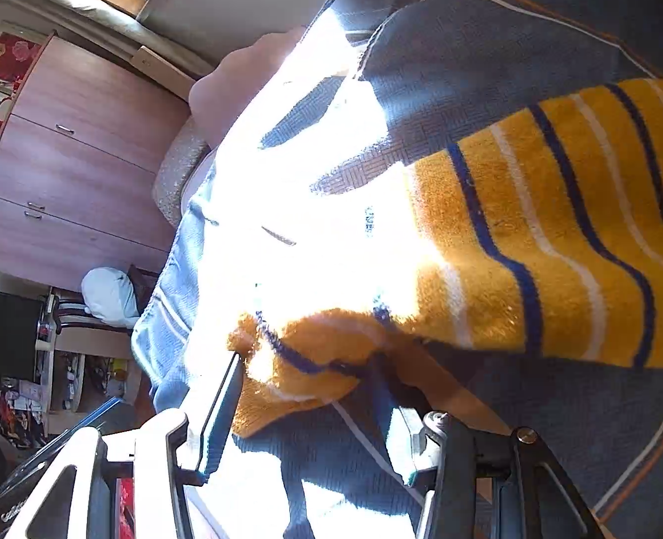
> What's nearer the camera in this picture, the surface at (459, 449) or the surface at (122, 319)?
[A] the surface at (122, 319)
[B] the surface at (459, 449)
B
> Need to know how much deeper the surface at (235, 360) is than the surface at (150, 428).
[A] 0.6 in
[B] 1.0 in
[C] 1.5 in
C
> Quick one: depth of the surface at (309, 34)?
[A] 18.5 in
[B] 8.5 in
B
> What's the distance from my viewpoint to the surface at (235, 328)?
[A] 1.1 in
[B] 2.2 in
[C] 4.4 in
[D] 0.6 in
C
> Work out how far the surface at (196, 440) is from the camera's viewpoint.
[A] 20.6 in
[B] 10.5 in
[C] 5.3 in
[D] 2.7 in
D
